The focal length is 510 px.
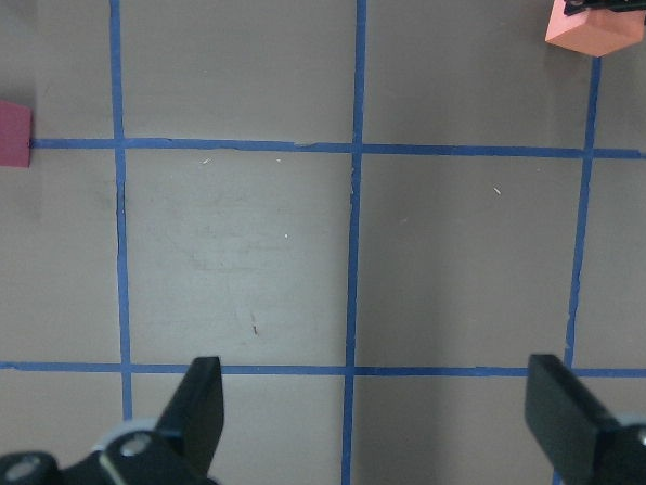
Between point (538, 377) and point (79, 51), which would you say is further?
point (79, 51)

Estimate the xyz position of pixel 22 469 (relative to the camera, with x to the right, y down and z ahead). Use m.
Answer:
(-0.054, 0.041, 0.092)

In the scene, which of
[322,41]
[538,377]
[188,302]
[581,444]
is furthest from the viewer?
[188,302]

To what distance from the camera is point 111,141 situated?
51.4 centimetres

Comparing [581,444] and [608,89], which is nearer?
[581,444]

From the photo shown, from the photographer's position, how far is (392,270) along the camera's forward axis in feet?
1.751

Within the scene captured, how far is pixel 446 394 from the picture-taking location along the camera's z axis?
1.817 ft

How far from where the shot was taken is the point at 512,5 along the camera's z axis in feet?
1.625

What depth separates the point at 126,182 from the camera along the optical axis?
20.49 inches

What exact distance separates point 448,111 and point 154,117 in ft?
0.968

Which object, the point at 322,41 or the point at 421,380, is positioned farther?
the point at 421,380

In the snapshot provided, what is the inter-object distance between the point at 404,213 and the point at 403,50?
162mm

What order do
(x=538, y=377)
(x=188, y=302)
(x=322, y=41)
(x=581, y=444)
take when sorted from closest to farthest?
(x=581, y=444)
(x=538, y=377)
(x=322, y=41)
(x=188, y=302)

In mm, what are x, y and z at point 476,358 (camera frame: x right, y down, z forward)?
(167, 126, 548)

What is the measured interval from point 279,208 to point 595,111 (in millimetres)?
339

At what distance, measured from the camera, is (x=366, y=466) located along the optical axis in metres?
0.566

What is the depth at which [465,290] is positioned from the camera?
1.761 ft

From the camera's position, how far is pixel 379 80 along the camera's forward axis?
1.660ft

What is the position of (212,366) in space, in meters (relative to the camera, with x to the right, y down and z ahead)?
(-0.029, 0.033, 0.137)

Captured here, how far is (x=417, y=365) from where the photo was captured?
0.549 metres

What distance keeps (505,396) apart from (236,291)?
12.43 inches

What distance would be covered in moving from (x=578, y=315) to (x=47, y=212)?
1.865ft

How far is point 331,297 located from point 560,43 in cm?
33.7
